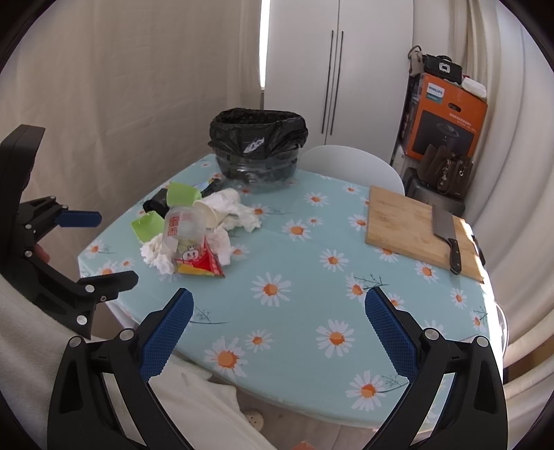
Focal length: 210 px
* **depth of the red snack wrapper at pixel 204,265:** 347 mm
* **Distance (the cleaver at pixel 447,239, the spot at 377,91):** 1155 mm
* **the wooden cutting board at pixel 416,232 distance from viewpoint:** 440 mm
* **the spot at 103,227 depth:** 584 mm
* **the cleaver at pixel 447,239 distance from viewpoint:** 411 mm
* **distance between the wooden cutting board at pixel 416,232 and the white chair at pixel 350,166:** 338 mm
